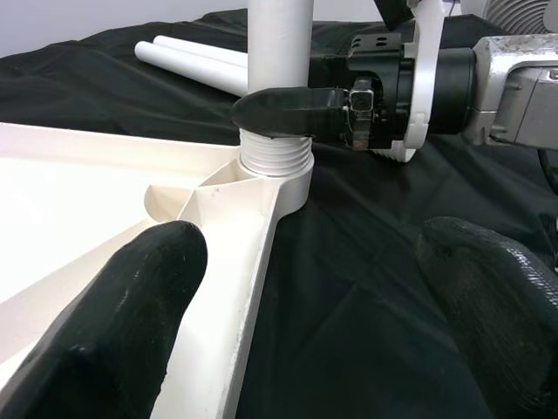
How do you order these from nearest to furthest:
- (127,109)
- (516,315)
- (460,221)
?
(516,315) < (460,221) < (127,109)

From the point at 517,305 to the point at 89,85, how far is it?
42.7 cm

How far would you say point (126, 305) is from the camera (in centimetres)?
6.1

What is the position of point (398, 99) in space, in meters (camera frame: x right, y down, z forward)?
(0.065, -0.059, 0.190)

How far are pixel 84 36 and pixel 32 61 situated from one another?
72mm

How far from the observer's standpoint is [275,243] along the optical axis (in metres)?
0.240

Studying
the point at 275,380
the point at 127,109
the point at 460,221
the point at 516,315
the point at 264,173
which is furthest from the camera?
the point at 127,109

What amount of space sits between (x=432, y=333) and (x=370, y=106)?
12.7 cm

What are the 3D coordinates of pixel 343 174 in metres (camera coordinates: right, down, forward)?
(0.054, -0.029, 0.298)

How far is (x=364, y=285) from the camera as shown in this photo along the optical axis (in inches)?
8.52

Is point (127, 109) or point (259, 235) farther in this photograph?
point (127, 109)

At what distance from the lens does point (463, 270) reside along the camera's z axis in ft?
0.256

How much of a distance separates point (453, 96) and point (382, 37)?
0.174 ft

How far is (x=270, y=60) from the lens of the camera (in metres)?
0.199

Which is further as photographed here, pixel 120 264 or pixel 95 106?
pixel 95 106

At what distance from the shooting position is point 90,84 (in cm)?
38.0

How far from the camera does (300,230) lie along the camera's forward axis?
0.823 feet

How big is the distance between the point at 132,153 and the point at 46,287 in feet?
0.377

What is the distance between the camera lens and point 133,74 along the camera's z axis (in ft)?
1.307

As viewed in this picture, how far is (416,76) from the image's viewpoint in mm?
184

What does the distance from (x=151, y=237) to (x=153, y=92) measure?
33.5cm

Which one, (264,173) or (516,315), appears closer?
(516,315)

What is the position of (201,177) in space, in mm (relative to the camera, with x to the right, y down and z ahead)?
(-55, -22, 254)
